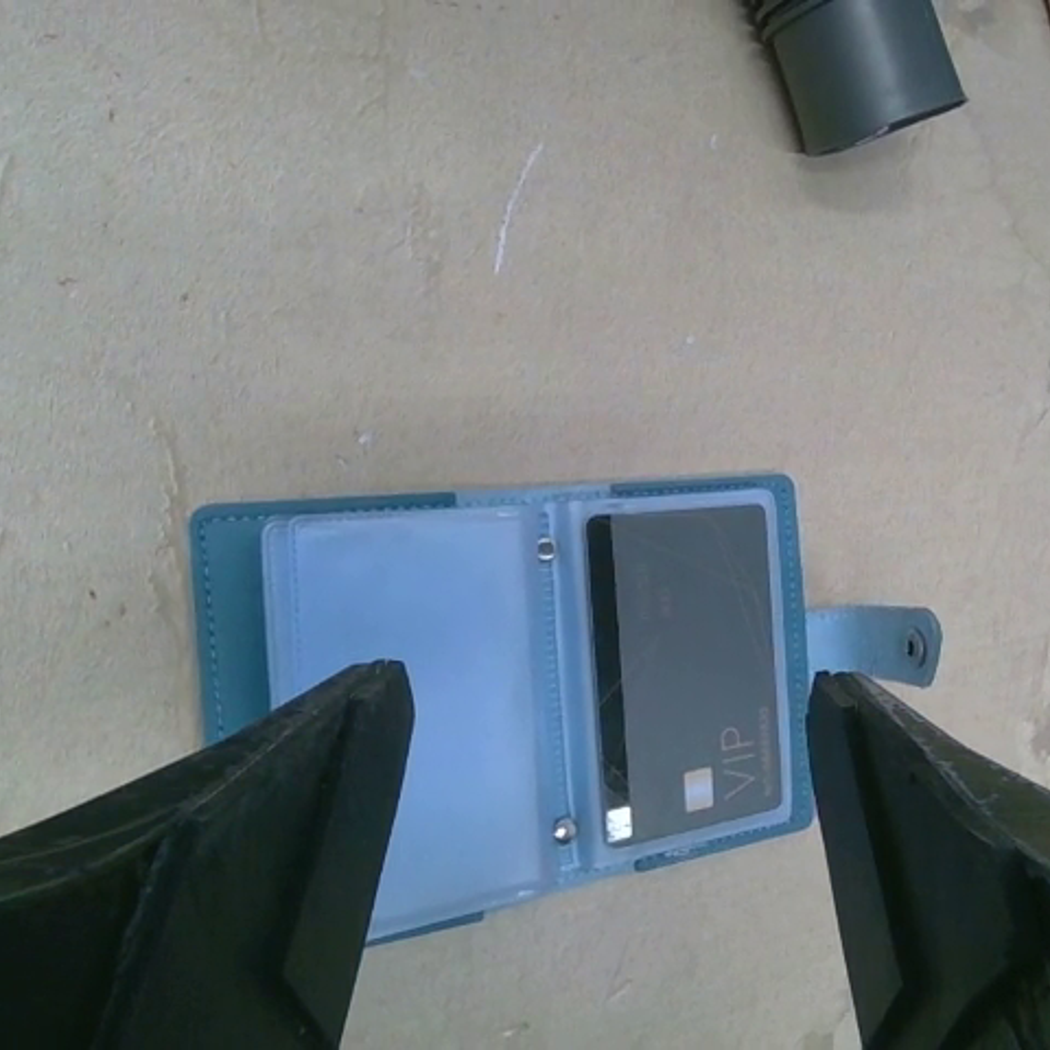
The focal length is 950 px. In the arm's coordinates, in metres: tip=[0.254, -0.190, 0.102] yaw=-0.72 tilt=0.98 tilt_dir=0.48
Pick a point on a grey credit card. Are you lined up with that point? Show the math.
Grey credit card: at (679, 563)
Spot straight below the gripper: (458, 648)
Error right in the image ≈ 0.060 m
Error up in the image ≈ 0.021 m
Image right, in the arm's axes = (cos(yaw), sin(yaw)) = (cos(-0.72), sin(-0.72)) = (0.752, -0.659)
Image up, in the arm's axes = (-sin(yaw), cos(yaw)) = (0.659, 0.752)
Move = error right × image right + error up × image up = 0.060 × (0.752, -0.659) + 0.021 × (0.659, 0.752) = (0.059, -0.024) m
Goal = tip + move = (0.254, -0.190) + (0.059, -0.024) = (0.313, -0.214) m
Distance to move = √(0.059² + (-0.024)²) = 0.064 m
Lined up (within 0.02 m)? 0.064 ≥ 0.02, so no
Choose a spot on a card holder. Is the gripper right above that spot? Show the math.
Card holder: at (447, 580)
Spot straight below the gripper: (458, 648)
Error right in the image ≈ -0.003 m
Error up in the image ≈ 0.016 m
Image right, in the arm's axes = (cos(yaw), sin(yaw)) = (cos(-0.72), sin(-0.72)) = (0.752, -0.659)
Image up, in the arm's axes = (-sin(yaw), cos(yaw)) = (0.659, 0.752)
Move = error right × image right + error up × image up = -0.003 × (0.752, -0.659) + 0.016 × (0.659, 0.752) = (0.008, 0.014) m
Goal = tip + move = (0.254, -0.190) + (0.008, 0.014) = (0.262, -0.176) m
Distance to move = √(0.008² + 0.014²) = 0.016 m
Lined up (within 0.02 m)? 0.016 < 0.02, so yes
